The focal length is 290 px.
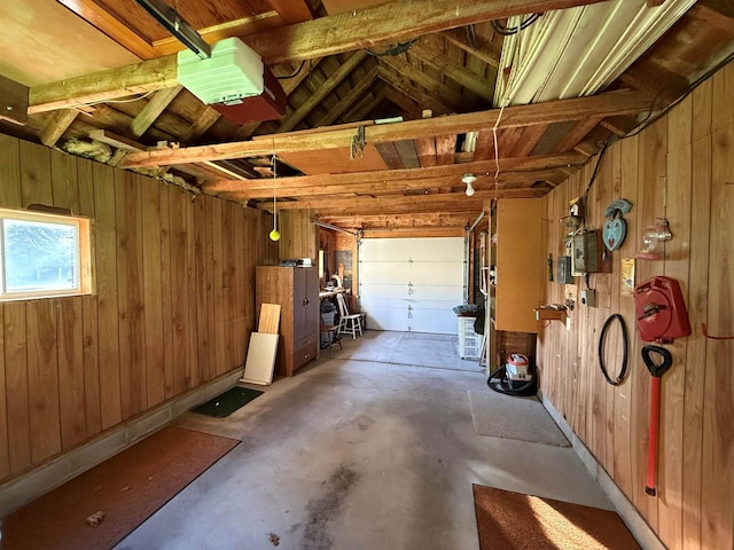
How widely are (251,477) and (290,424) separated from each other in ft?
2.36

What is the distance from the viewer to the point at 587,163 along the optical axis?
2287 mm

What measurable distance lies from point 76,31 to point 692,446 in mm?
3189

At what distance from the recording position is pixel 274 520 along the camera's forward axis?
69.2 inches

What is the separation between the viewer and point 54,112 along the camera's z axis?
6.07 ft

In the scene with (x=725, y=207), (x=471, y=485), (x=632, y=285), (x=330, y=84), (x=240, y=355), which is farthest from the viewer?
(x=240, y=355)

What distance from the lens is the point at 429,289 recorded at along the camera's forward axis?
6859mm

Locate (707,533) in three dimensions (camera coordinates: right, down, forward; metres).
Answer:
(1.40, 1.06, 1.20)

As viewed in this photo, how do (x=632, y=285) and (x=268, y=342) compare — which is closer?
(x=632, y=285)

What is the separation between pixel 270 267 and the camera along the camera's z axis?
13.7 ft

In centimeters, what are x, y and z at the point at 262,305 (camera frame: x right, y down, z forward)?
(-151, 44, 420)

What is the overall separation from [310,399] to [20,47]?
11.0 feet

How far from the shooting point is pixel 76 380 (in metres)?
2.19

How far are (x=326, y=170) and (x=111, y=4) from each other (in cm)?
175

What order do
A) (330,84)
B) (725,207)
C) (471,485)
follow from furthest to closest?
(330,84) > (471,485) > (725,207)

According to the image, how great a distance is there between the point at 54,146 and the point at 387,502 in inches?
131

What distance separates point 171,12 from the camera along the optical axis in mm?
927

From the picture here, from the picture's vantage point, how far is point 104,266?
7.83ft

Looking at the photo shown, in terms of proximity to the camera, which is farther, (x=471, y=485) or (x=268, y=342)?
(x=268, y=342)

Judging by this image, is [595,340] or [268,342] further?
[268,342]

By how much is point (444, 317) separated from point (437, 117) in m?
5.53

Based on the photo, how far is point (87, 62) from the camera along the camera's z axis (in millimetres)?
1400

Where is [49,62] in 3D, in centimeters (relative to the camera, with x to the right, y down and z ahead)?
(-151, -101, 139)
